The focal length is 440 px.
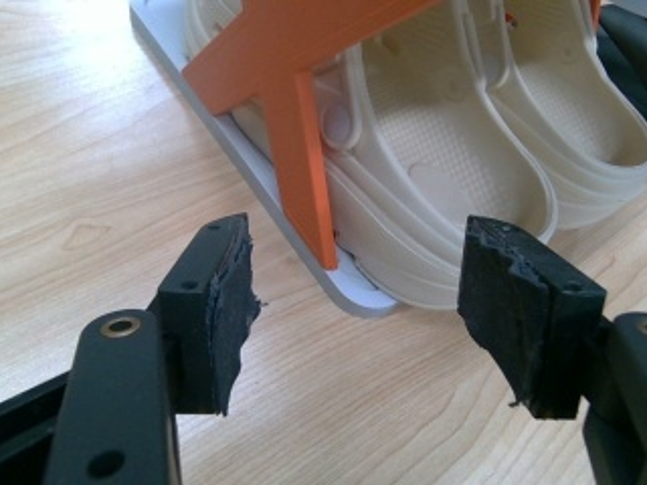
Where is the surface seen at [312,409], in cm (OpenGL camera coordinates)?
(-0.5, -7.1, -18.7)

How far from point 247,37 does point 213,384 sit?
0.149 metres

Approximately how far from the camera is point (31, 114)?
22.3 cm

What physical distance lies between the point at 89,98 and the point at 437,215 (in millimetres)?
198

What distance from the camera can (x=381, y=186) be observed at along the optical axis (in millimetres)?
182

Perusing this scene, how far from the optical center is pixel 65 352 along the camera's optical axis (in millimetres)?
172

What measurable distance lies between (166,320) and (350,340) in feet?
0.467

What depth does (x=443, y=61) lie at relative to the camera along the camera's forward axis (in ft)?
0.734

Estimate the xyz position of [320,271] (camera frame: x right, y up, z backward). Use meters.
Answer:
(-0.002, -0.014, -0.213)

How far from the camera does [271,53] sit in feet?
0.556

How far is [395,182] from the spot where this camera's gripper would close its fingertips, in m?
0.075

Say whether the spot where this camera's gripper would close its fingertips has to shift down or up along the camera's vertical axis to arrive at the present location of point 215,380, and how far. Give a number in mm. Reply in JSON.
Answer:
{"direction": "down", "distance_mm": 22}

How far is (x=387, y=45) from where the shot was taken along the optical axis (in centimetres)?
25.2

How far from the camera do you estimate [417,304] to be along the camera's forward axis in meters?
0.202

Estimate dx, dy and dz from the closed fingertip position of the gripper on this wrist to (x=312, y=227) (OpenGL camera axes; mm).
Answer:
(-13, 9, -89)

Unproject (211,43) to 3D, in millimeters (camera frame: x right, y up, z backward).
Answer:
(-53, 93, -204)

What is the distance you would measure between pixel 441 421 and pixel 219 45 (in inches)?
7.83

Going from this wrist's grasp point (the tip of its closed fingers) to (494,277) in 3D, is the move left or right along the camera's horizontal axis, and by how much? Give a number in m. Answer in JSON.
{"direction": "right", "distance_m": 0.028}

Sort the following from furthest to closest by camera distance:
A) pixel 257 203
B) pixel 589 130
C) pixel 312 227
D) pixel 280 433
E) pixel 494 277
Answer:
pixel 589 130 > pixel 257 203 > pixel 312 227 > pixel 280 433 > pixel 494 277

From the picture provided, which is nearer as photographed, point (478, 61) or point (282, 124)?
point (282, 124)

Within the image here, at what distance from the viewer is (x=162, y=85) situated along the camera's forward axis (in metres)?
0.256

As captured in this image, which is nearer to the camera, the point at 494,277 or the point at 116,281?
the point at 494,277

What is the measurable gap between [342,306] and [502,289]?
0.129 metres

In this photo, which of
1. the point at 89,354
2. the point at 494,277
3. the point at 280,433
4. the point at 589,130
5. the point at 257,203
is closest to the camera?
the point at 89,354

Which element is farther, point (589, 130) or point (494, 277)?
point (589, 130)

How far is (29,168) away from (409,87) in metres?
0.198

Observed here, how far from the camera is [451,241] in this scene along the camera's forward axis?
0.570ft
